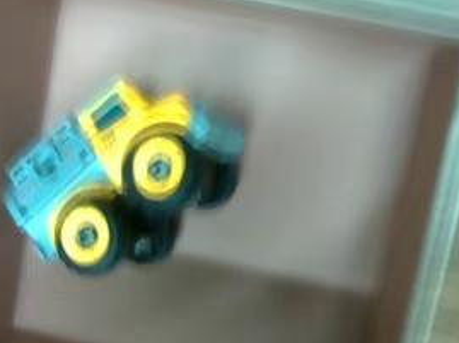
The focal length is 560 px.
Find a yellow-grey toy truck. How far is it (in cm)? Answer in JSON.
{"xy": [135, 161], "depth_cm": 23.1}
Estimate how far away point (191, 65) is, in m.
0.286
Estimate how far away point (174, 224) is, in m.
0.272
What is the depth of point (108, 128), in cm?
24.3
